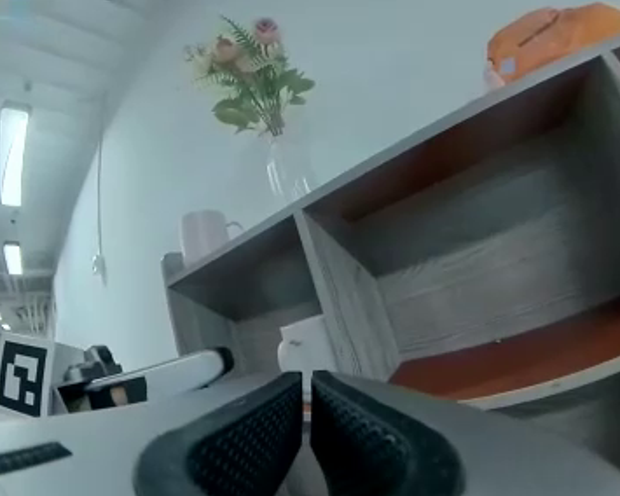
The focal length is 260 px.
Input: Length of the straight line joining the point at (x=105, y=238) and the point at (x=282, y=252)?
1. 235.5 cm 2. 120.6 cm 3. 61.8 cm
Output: 2.
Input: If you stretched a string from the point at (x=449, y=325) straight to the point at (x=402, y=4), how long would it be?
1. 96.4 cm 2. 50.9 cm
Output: 2.
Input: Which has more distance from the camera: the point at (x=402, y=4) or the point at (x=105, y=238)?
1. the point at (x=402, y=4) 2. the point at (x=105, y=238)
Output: 2.
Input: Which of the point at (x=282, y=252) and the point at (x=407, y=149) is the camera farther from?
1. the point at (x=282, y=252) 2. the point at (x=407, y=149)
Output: 1.
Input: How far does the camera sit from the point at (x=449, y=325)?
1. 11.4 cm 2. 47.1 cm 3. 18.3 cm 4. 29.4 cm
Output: 4.
